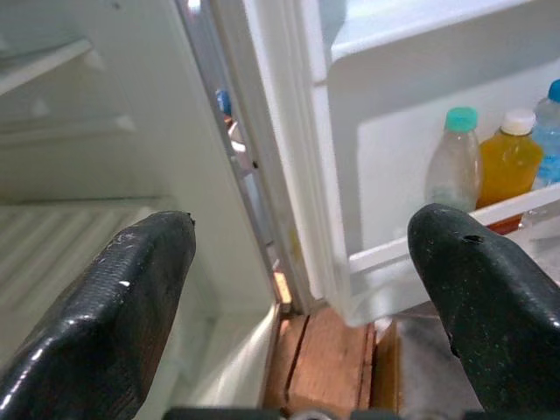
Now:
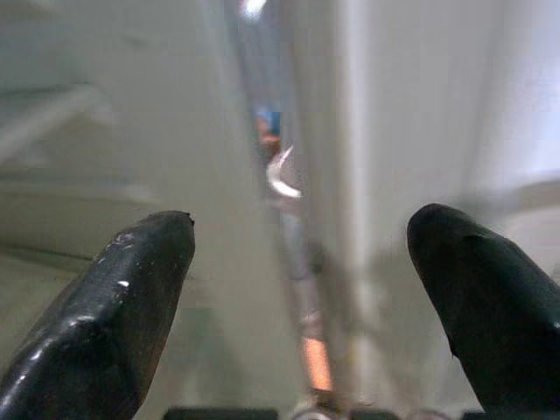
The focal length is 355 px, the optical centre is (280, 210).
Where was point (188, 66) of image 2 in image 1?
out of view
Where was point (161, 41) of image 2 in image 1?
out of view
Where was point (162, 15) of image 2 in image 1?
out of view
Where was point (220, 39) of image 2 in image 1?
out of view
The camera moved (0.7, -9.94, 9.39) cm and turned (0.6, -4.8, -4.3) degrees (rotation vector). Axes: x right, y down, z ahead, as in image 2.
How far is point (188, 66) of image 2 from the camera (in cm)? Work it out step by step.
Same point in image 1: out of view, so can't triangulate
Depth by eye ≈ 17.5 cm
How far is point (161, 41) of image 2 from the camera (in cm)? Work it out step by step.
Same point in image 1: out of view, so can't triangulate
Depth by eye ≈ 16.9 cm
